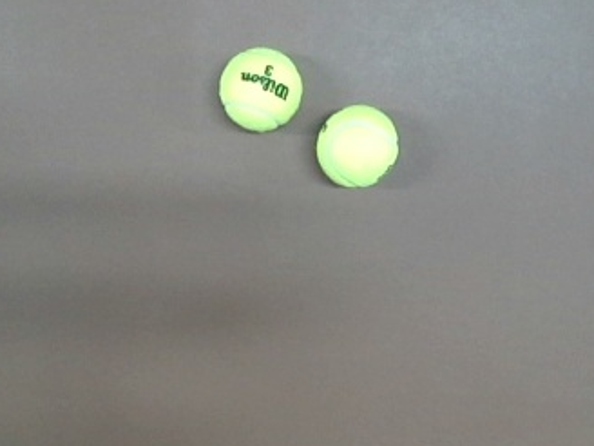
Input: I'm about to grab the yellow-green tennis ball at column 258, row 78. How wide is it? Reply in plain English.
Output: Measured across, the yellow-green tennis ball at column 258, row 78 comes to 2.5 inches.
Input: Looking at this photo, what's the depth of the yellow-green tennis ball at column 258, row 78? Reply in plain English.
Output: The camera is separated from the yellow-green tennis ball at column 258, row 78 by 21.8 inches.
